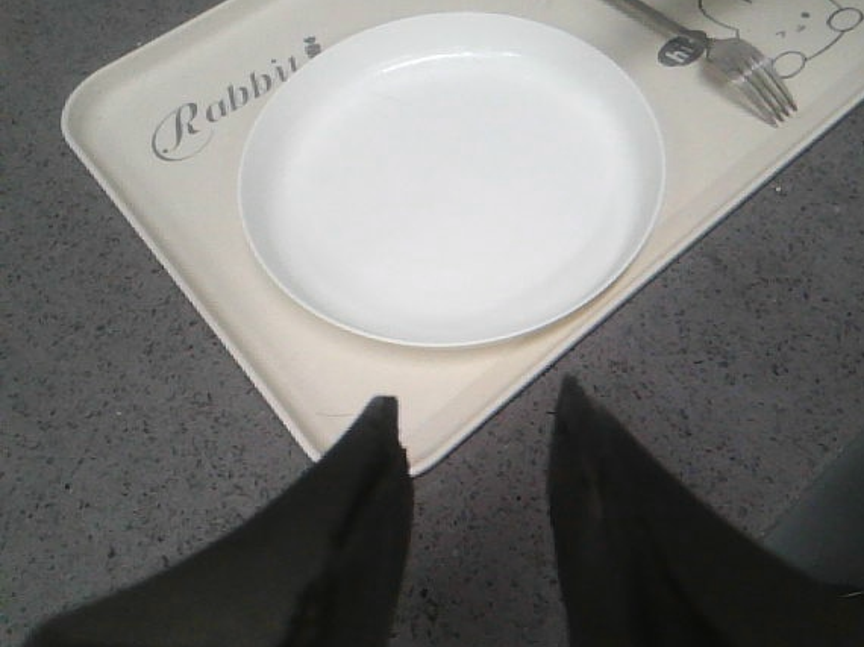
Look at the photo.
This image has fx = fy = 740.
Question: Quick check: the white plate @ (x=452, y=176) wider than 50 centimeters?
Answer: nope

